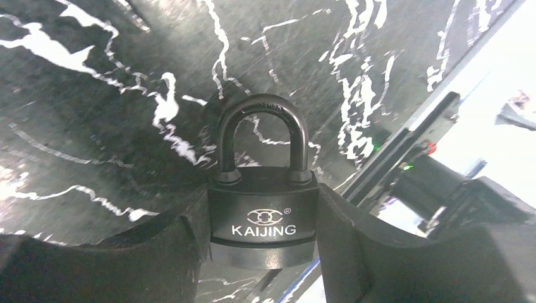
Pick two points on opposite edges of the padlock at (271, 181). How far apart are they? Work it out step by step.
Actual span: about 5.1 cm
Opposite edges: (209, 181), (316, 181)
Span in the image = 316 - 209 = 107 px
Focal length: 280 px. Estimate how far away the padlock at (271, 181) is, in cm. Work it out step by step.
Distance from the camera = focal length * actual span / span in the image = 280 * 5.1 / 107 = 13.3 cm
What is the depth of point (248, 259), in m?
0.135
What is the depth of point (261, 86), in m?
0.133
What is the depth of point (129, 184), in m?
0.120
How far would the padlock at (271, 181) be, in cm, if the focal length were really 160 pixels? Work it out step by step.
Distance from the camera = focal length * actual span / span in the image = 160 * 5.1 / 107 = 7.6 cm
